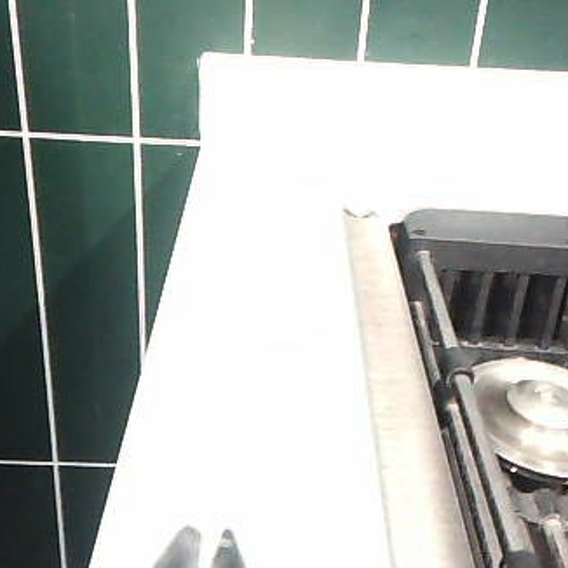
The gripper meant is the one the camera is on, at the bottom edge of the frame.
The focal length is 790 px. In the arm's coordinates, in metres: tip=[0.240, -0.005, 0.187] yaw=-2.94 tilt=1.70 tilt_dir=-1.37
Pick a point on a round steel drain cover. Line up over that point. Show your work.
Round steel drain cover: at (554, 417)
Spot straight below the gripper: below the image
Gap right in the image ≈ 0.141 m
Gap up in the image ≈ 0.248 m
Image right, in the arm's axes = (cos(yaw), sin(yaw)) = (cos(-2.94), sin(-2.94)) = (-0.980, -0.200)
Image up, in the arm's axes = (-sin(yaw), cos(yaw)) = (0.200, -0.980)
Move = gap right * image right + gap up * image up = 0.141 * (-0.980, -0.200) + 0.248 * (0.200, -0.980) = (-0.089, -0.271) m
Goal = tip + move = (0.240, -0.005) + (-0.089, -0.271) = (0.151, -0.276) m
Distance to move = sqrt((-0.089)^2 + (-0.271)^2) = 0.285 m
Already lined up (within 0.02 m)? 0.285 >= 0.02, so no
